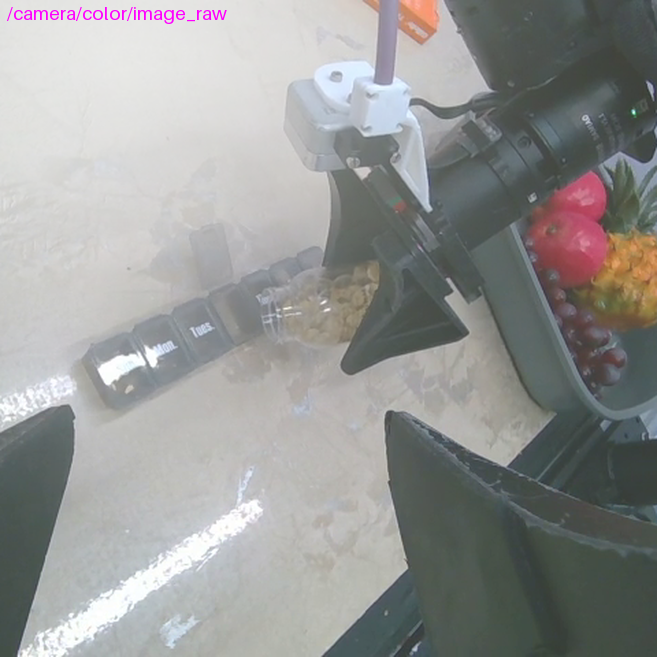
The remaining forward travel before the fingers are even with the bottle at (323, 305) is 147 mm.
